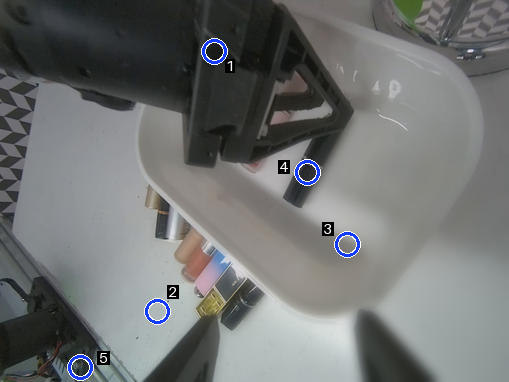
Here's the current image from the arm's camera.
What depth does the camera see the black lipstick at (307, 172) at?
Around 186 millimetres.

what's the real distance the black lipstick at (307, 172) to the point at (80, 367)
The distance is about 436 millimetres.

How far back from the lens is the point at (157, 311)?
I'd estimate 288 millimetres.

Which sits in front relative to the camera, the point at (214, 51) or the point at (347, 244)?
I'd say the point at (214, 51).

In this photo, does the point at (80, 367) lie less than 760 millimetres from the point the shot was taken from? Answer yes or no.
yes

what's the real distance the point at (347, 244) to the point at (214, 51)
165 millimetres or so.

